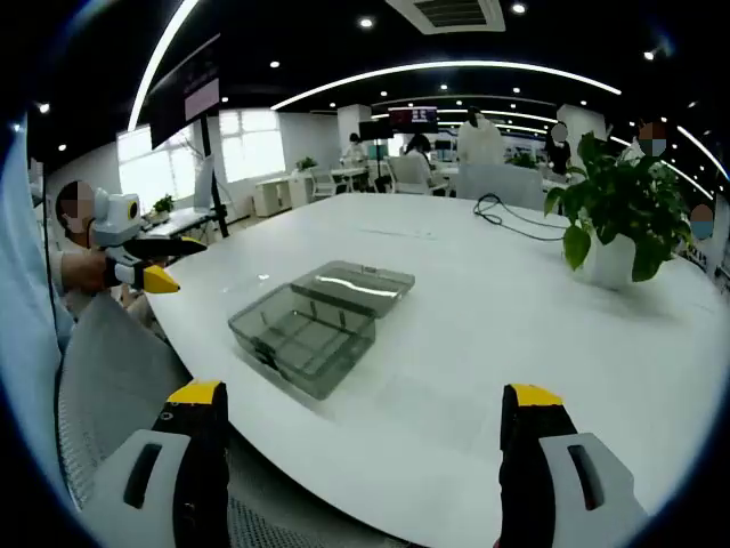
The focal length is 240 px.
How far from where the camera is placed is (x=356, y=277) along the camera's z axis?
0.395 m

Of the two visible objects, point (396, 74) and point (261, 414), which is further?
point (396, 74)

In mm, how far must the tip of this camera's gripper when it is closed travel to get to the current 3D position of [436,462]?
109

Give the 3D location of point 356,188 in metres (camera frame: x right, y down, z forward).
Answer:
(-0.155, -1.489, 3.803)

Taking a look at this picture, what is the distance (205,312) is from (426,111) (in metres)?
2.886

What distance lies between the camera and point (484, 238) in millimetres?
578

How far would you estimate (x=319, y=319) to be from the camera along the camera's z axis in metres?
0.338

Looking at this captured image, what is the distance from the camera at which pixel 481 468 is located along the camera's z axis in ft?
0.447

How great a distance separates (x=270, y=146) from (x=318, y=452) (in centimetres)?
579.5

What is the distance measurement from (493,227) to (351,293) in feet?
1.779

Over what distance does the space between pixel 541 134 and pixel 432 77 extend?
10.483 ft

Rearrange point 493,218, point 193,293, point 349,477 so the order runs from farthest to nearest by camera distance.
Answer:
point 493,218, point 193,293, point 349,477

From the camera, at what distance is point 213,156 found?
729mm

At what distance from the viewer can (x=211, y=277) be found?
0.512 m

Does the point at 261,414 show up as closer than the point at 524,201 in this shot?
Yes

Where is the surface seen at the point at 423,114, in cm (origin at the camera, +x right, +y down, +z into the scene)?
(66.6, -188.6, 225.2)

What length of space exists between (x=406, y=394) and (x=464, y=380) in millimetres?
65

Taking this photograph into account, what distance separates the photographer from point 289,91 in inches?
144.17

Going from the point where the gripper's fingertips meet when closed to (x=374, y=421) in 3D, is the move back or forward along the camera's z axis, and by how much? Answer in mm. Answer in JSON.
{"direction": "forward", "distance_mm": 72}

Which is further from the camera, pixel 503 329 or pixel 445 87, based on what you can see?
pixel 445 87

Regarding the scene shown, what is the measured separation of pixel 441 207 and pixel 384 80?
461.3cm

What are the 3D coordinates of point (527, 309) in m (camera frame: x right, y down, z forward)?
(0.248, 0.048, 0.308)

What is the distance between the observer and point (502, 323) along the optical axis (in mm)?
293

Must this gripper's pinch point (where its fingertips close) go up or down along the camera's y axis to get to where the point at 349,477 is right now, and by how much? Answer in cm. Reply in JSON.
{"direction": "down", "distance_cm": 10.0}

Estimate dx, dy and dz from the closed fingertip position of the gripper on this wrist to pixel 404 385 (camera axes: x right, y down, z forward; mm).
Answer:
(36, 49, 107)

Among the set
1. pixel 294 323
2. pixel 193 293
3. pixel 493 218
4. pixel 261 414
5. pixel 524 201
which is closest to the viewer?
pixel 261 414

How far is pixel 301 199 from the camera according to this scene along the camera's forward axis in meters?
3.735
